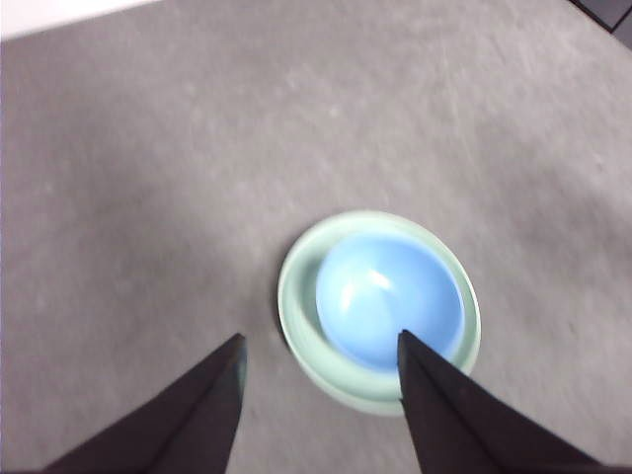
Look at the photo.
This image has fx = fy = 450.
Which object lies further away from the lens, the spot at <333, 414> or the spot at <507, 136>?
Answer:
The spot at <507, 136>.
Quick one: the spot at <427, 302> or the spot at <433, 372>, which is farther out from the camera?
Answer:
The spot at <427, 302>.
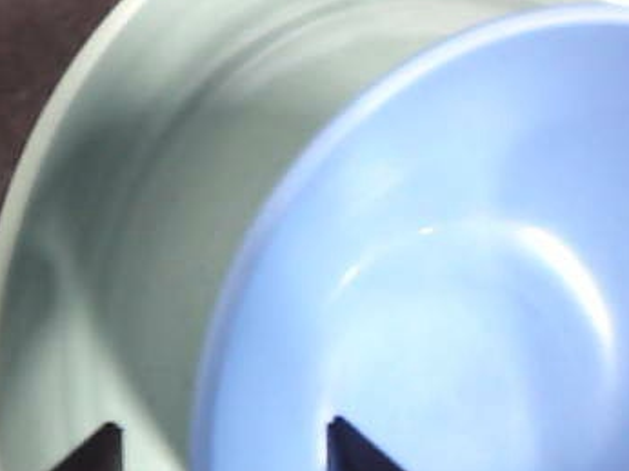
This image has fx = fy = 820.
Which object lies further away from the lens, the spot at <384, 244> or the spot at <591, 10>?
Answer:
The spot at <384, 244>.
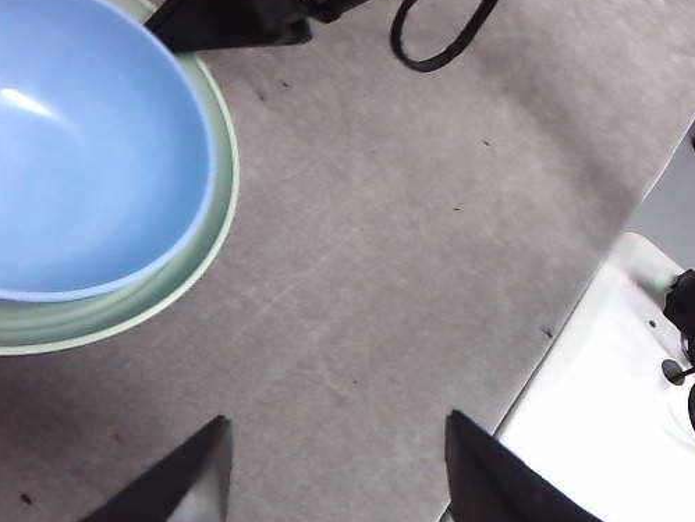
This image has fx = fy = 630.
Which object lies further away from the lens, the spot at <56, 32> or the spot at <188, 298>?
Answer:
The spot at <188, 298>.
